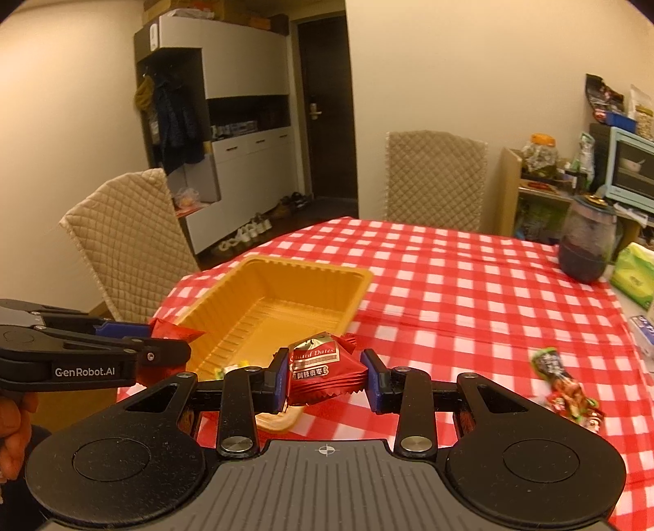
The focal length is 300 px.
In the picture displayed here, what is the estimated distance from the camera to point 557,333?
1.186 ft

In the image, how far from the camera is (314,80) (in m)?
2.810

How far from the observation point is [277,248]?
0.671 m

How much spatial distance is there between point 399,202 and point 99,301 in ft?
6.935

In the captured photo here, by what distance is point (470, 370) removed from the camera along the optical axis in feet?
1.119

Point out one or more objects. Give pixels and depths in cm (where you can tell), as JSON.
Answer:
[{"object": "red date packet", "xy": [322, 370], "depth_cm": 12.2}, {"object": "small wrapped sweet", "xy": [228, 367]}]

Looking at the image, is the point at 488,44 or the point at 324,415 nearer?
the point at 324,415

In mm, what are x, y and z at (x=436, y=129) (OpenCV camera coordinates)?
(525, -723, 1252)

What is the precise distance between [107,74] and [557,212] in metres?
2.909

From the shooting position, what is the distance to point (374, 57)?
3.883ft

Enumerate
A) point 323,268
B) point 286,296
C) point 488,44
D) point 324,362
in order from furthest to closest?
point 488,44 > point 286,296 > point 323,268 > point 324,362

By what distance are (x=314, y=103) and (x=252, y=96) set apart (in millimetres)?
830

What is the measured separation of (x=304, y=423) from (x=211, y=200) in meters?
2.342

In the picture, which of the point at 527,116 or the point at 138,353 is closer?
the point at 138,353

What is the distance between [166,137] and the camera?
6.044ft

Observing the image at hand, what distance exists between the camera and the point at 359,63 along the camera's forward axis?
1.227m

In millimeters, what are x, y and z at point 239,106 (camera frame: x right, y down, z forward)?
(-786, -1595, 2365)

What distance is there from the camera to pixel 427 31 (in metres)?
1.006
